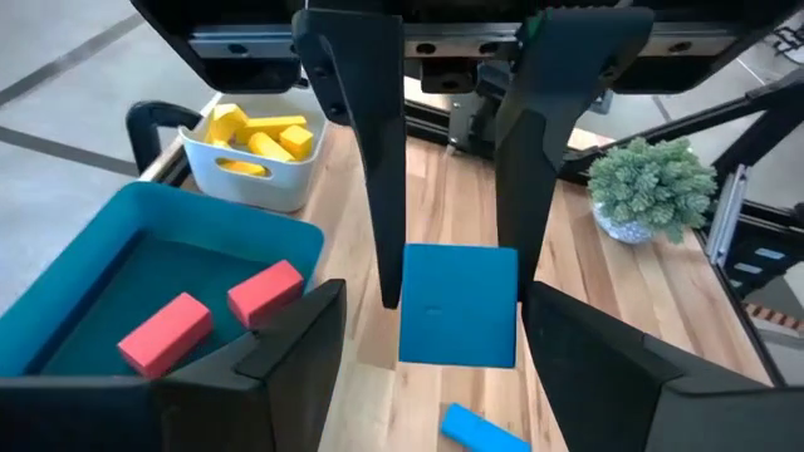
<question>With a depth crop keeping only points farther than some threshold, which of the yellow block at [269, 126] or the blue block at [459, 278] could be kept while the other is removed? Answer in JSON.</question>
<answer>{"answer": "the yellow block"}</answer>
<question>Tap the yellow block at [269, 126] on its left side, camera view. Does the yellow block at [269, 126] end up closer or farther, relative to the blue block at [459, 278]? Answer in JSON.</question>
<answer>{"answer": "closer"}</answer>
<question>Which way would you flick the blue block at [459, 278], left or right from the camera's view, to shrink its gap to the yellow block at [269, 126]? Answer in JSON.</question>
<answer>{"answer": "left"}</answer>
